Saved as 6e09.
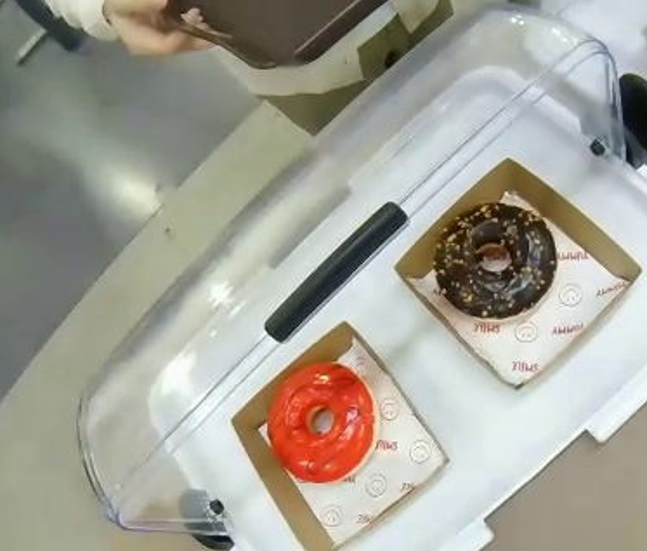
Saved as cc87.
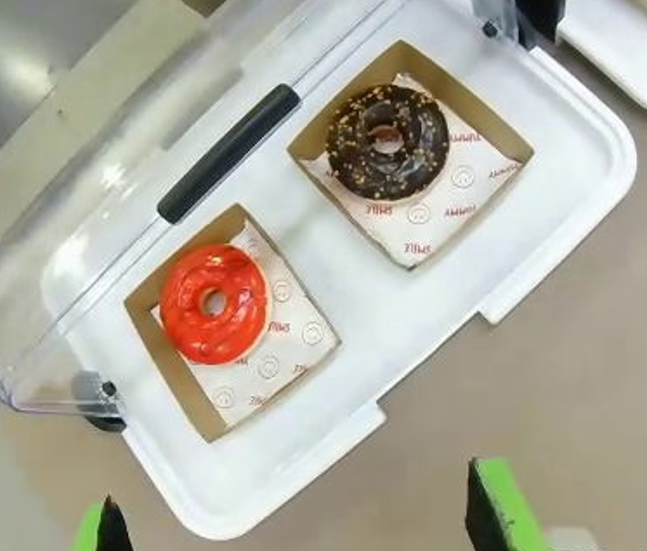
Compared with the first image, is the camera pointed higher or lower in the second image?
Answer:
lower
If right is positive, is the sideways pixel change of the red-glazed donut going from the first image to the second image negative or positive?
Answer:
negative
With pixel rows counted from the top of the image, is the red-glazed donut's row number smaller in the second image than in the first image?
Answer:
yes
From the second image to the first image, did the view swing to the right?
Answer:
no
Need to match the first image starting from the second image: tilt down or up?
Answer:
up
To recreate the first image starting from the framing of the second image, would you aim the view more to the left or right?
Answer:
left
